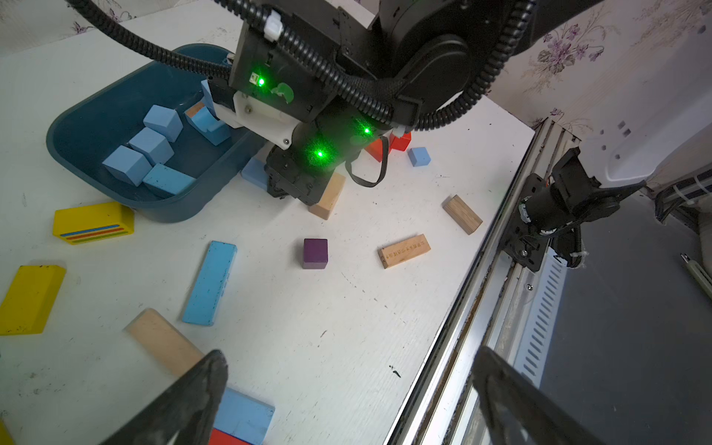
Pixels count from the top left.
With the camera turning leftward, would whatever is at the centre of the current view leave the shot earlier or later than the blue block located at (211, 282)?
earlier
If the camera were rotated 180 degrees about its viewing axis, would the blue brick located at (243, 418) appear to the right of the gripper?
yes
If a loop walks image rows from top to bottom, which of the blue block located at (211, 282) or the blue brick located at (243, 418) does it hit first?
the blue block
